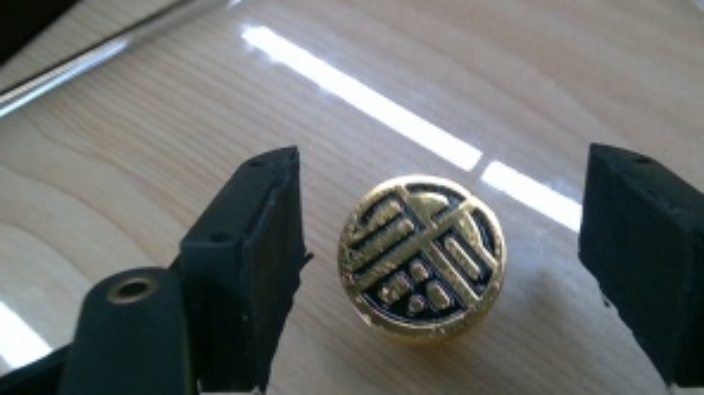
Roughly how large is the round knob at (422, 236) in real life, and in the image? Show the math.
Real span ≈ 3.1 cm
Endpoints: (422, 177), (422, 339)
Span in pixels = 339 − 177 = 162 px
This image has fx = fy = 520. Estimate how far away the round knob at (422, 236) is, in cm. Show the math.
Depth = focal length × real span ÷ span in pixels = 520 × 3.1 ÷ 162 = 10.0 cm
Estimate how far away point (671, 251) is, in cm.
7.2
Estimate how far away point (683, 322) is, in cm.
6.9
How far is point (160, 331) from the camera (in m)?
0.057
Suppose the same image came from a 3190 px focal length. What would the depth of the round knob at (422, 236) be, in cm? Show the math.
Depth = focal length × real span ÷ span in pixels = 3190 × 3.1 ÷ 162 = 61.0 cm
